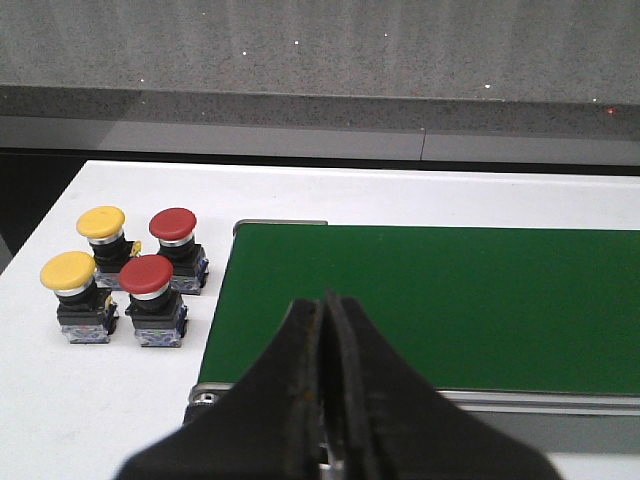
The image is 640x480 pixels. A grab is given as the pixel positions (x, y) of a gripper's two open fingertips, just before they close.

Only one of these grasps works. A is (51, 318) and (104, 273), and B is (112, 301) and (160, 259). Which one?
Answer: A

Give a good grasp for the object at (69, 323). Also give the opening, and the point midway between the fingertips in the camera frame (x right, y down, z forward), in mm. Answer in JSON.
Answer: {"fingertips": [[43, 293], [115, 296]], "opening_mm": 57, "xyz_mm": [-188, 60, 384]}

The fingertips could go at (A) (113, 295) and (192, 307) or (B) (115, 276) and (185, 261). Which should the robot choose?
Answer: A

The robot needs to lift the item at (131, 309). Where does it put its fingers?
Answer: [[113, 312], [192, 284]]

